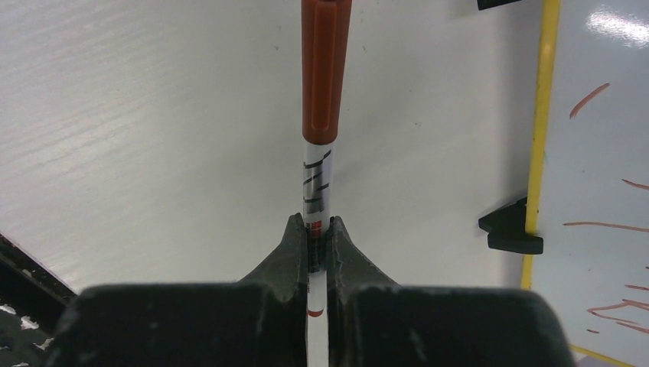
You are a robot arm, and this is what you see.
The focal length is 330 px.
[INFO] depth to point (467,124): 0.180 m.
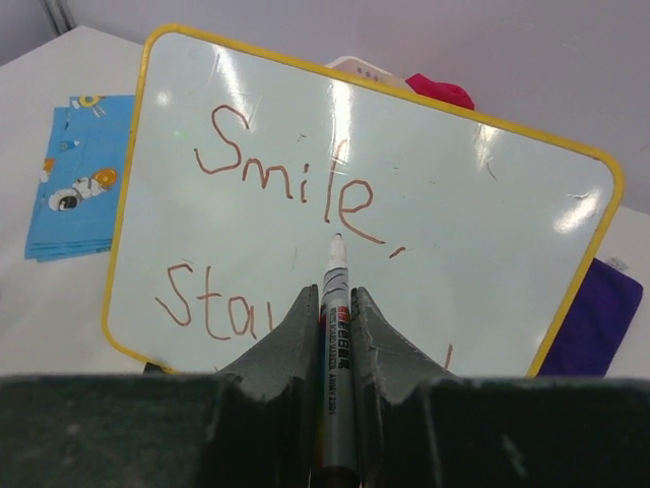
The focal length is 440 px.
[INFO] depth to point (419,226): 0.302 m.
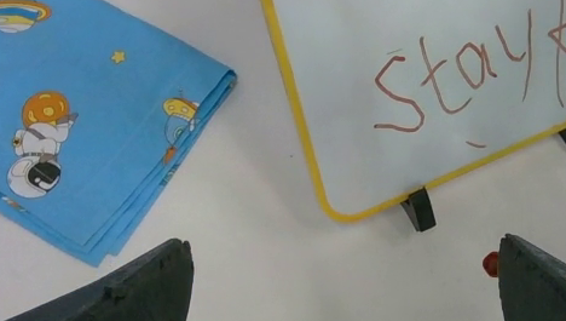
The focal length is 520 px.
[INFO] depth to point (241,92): 0.439 m.
